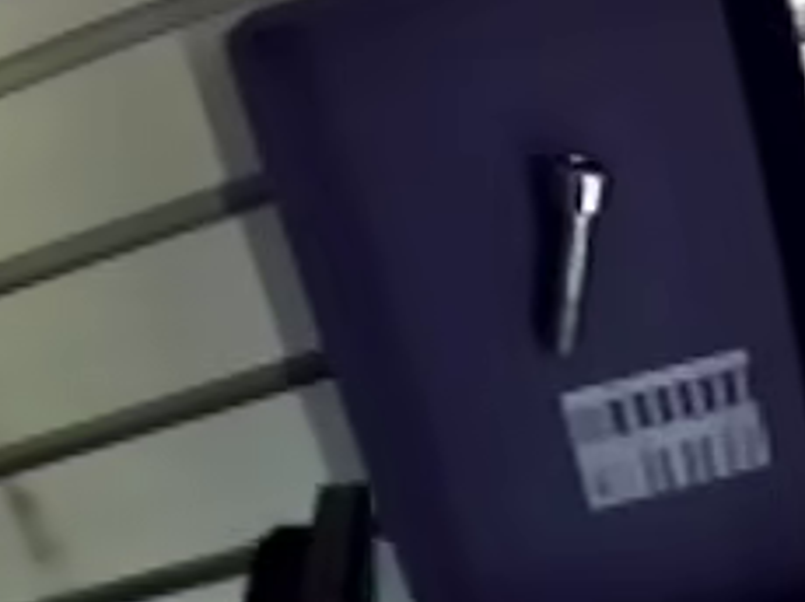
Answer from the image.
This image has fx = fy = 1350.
Camera distance of the white label (cm)?
Answer: 35.4 centimetres
Please tell me how long the white label is. Report lengths in cm.
Answer: 5.1 centimetres
